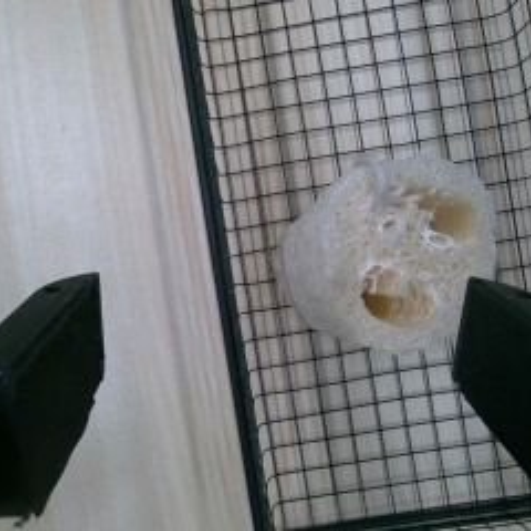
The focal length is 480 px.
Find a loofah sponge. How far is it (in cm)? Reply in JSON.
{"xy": [390, 242], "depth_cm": 14.4}
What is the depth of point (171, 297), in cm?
23.1
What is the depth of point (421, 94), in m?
0.226
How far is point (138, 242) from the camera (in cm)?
23.1
